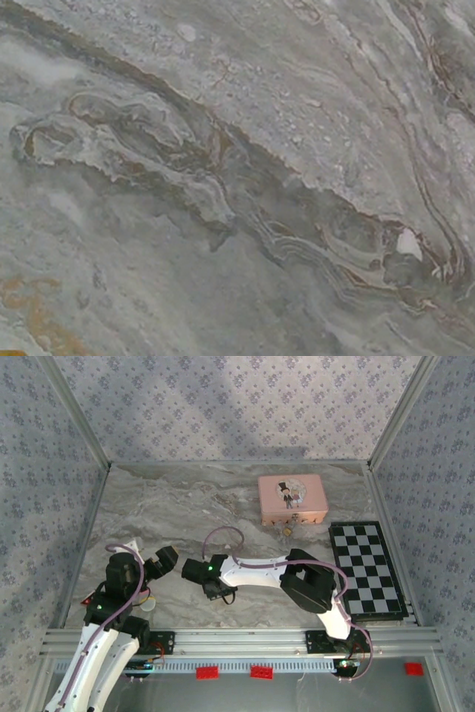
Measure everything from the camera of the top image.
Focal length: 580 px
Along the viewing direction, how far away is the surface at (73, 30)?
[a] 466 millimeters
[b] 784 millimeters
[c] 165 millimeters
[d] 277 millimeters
d
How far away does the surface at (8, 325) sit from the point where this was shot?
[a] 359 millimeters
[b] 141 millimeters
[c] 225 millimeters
c
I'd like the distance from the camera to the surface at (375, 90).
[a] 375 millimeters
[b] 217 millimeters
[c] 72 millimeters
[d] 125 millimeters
a
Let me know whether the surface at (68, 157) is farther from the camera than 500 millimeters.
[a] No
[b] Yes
a
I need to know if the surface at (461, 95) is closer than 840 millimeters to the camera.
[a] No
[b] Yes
b
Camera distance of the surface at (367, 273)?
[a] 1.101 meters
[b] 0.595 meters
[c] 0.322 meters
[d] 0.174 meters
c
